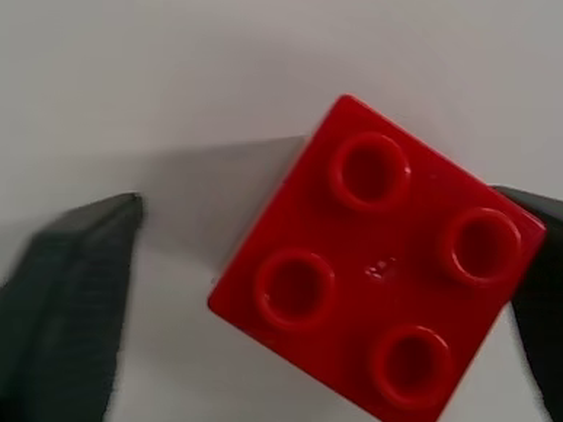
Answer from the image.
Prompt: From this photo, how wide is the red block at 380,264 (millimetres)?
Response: 38 mm

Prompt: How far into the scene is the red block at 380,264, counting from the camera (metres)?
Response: 0.084 m

